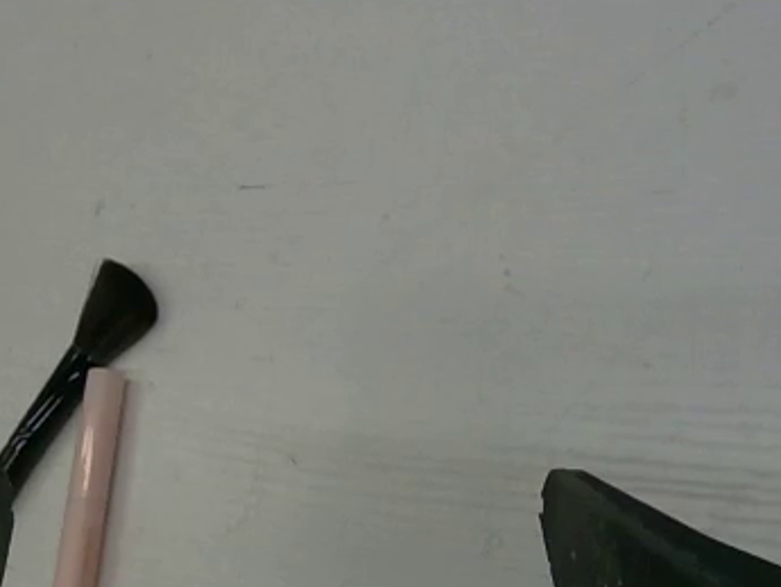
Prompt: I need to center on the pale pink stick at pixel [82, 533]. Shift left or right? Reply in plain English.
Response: With respect to the fingers, the pale pink stick at pixel [82, 533] is located on the left.

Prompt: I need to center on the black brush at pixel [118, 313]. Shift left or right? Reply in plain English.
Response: With respect to the fingers, the black brush at pixel [118, 313] is located on the left.

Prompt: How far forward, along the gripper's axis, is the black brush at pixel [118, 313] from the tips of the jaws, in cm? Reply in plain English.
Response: The along-axis distance from the fingertips to the black brush at pixel [118, 313] works out to 13.1 cm.

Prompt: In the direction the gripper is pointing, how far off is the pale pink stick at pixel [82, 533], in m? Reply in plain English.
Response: The along-axis distance from the fingertips to the pale pink stick at pixel [82, 533] works out to 0.065 m.

